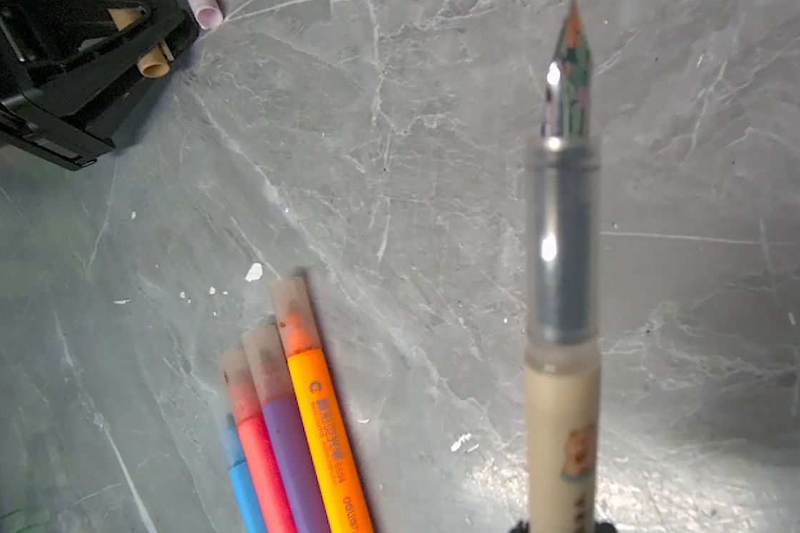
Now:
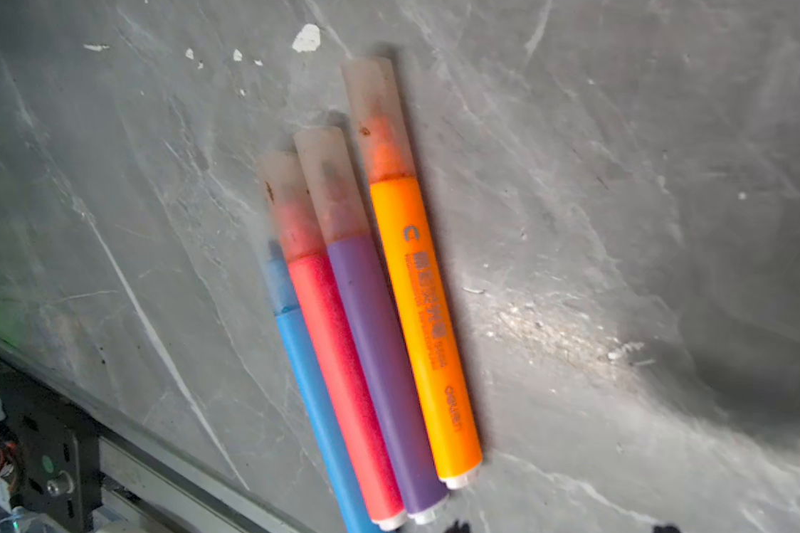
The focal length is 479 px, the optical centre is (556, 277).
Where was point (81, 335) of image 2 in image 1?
[88, 531]
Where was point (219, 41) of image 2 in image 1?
[201, 283]
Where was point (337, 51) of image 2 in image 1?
[272, 277]
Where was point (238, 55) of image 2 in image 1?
[212, 290]
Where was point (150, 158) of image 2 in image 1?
[152, 371]
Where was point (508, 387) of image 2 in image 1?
[393, 490]
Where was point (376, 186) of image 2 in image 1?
[292, 358]
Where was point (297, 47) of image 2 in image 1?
[249, 278]
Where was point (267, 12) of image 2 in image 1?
[230, 260]
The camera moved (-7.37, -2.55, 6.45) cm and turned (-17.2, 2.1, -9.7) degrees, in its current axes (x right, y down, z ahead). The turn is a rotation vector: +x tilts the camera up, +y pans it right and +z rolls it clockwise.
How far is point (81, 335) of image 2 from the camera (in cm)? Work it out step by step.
In image 1: (88, 531)
Lens distortion: small, but non-square pixels can throw off triangulation
Estimated depth ~ 25.8 cm
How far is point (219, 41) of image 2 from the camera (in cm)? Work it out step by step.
In image 1: (201, 283)
Lens distortion: small, but non-square pixels can throw off triangulation
Estimated depth ~ 18.2 cm
